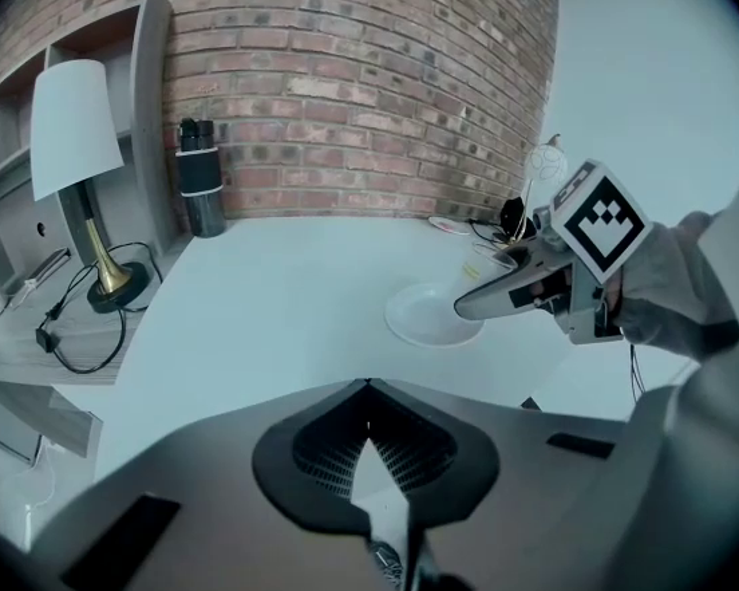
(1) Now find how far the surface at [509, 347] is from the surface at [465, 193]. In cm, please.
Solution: 66.8 cm
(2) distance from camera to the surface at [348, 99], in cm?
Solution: 38.1 cm
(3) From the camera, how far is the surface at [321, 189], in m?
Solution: 0.514 m
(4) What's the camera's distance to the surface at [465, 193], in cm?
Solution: 69.7 cm
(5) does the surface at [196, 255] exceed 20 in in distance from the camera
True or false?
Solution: false
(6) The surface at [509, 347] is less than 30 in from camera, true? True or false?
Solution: true
